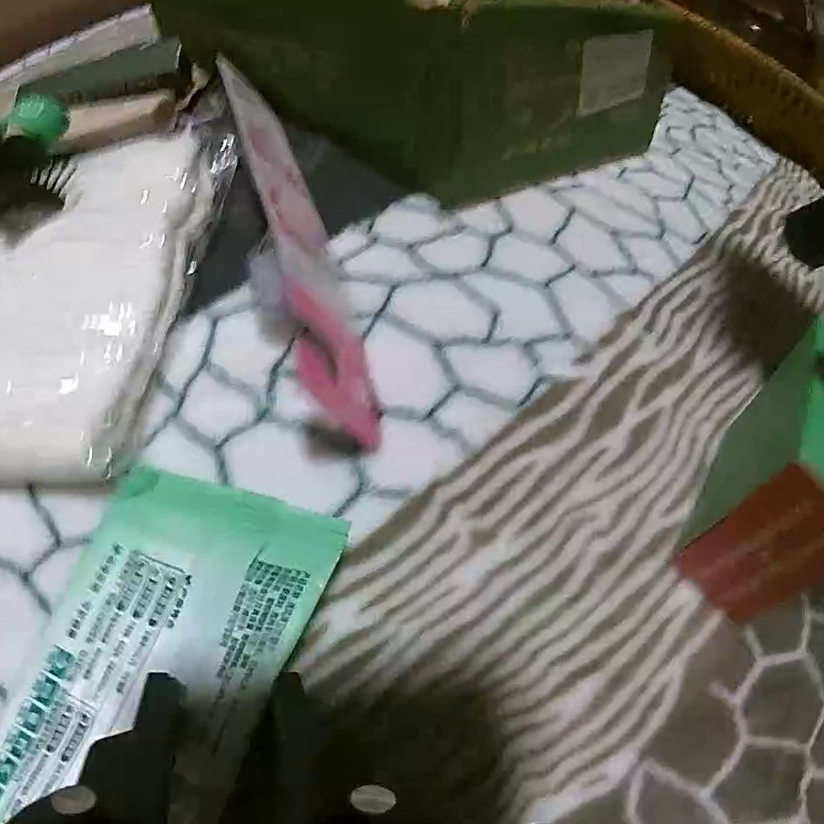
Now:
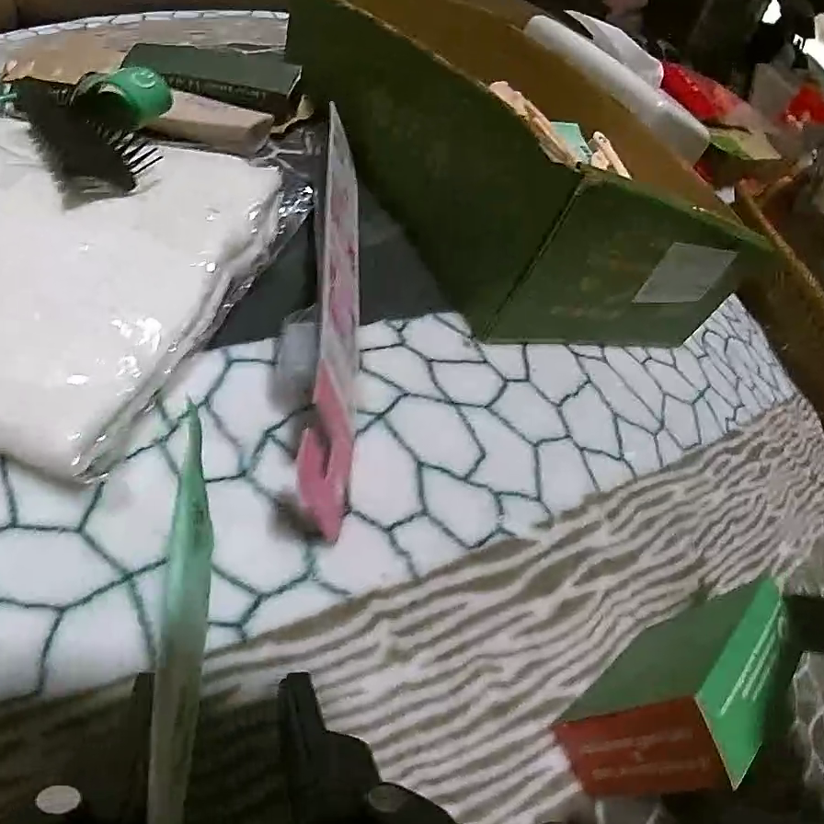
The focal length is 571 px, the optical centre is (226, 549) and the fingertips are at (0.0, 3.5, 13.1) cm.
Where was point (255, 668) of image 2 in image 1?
[339, 598]
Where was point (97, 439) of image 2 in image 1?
[104, 429]
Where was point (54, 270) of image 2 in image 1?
[15, 305]
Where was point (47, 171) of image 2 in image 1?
out of view
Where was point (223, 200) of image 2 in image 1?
[149, 180]
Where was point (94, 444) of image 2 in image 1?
[102, 436]
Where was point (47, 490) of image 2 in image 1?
[79, 500]
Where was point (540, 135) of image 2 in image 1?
out of view
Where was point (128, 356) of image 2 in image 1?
[109, 347]
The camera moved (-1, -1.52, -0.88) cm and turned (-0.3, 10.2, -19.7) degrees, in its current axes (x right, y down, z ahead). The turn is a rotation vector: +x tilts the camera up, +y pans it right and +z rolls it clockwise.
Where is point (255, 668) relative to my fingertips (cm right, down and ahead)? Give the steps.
In image 1: (339, 598)
Lens distortion: small
Without the rotation = (339, 598) rotated by (0.3, -10.2, 19.7) degrees = (216, 612)
Disparity in y = 612 - 668 = -56 px
Pixels from centre = 612 - 549 = 63 px
Depth = (focal length * move down - pixels from centre * move ahead) / disparity = (571 * (-1.52) - 63 * (-0.88)) / (-56) = (-867.92 - (-55.44)) / (-56) = -812.48 / (-56) = 14.5 cm
Right of the camera = (x - centre x) * depth / focal length = (255 - 226) * 14.5 / 571 = 0.7 cm
Down from the camera = (y - centre y) * depth / focal length = (668 - 549) * 14.5 / 571 = 3.0 cm
From the fingertips = (right, down, depth) - fingertips = (0.7, 3.0, 14.5) - (0.0, 3.5, 13.1) = (0.7, -0.5, 1.4) cm
Between the fingers? maybe
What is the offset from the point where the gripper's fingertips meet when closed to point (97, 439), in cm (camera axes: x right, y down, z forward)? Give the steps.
In image 1: (104, 429)
Lens distortion: small
Without the rotation = (104, 429) rotated by (0.3, -10.2, 19.7) degrees = (46, 366)
Disparity in y = 366 - 439 = -73 px
Pixels from centre = 366 - 549 = -183 px
Depth = (focal length * move down - pixels from centre * move ahead) / disparity = (571 * (-1.52) - (-183) * (-0.88)) / (-73) = (-867.92 - 161.04) / (-73) = -1028.96 / (-73) = 14.1 cm
Right of the camera = (x - centre x) * depth / focal length = (97 - 226) * 14.1 / 571 = -3.2 cm
Down from the camera = (y - centre y) * depth / focal length = (439 - 549) * 14.1 / 571 = -2.7 cm
From the fingertips = (right, down, depth) - fingertips = (-3.2, -2.7, 14.1) - (0.0, 3.5, 13.1) = (-3.2, -6.2, 1.0) cm
Between the fingers? no
